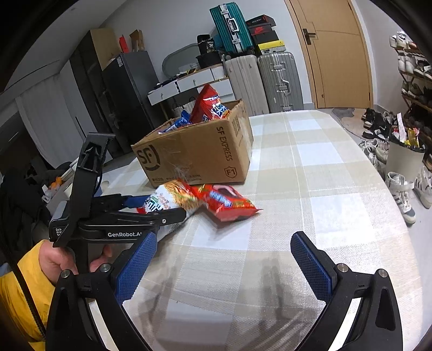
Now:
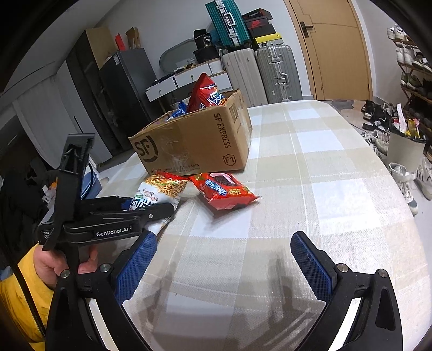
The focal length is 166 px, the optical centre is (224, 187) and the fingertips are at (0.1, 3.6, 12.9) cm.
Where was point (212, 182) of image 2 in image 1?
[216, 193]
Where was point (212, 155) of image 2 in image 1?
[213, 166]
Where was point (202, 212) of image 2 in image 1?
[204, 223]
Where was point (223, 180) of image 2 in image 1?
[226, 192]
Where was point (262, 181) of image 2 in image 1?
[262, 194]
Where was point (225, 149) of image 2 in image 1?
[227, 162]
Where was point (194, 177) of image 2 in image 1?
[196, 187]
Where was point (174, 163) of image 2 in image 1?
[175, 173]
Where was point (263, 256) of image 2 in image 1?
[262, 266]
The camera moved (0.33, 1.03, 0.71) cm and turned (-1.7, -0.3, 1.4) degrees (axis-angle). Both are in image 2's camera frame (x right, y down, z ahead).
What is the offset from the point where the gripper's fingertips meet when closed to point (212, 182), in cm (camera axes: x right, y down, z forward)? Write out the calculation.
In image 1: (216, 193)
Lens distortion: small
Corrected for the turn = (216, 193) rotated by (1.7, 0.3, -1.4) degrees = (217, 188)
Parallax in y = 188 - 182 = 6 px, too small to triangulate
Depth by eye ≈ 20.2 cm
Right of the camera = (x - centre x) × depth / focal length = (212 - 224) × 20.2 / 166 = -1.5 cm
Down from the camera = (y - centre y) × depth / focal length = (182 - 187) × 20.2 / 166 = -0.6 cm
Offset = (right, down, depth) - fingertips = (-1.5, -0.6, 20.2) - (0.1, 3.6, 12.9) = (-1.6, -4.2, 7.3) cm
Between the fingers? no
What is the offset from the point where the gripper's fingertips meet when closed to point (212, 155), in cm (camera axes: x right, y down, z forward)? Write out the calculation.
In image 1: (213, 166)
Lens distortion: small
Corrected for the turn = (213, 166) rotated by (1.7, 0.3, -1.4) degrees = (213, 161)
Parallax in y = 161 - 155 = 6 px, too small to triangulate
Depth by eye ≈ 26.9 cm
Right of the camera ≈ -2.0 cm
Down from the camera ≈ -5.4 cm
Offset = (right, down, depth) - fingertips = (-2.0, -5.4, 26.9) - (0.1, 3.6, 12.9) = (-2.1, -9.0, 14.0) cm
Between the fingers? no
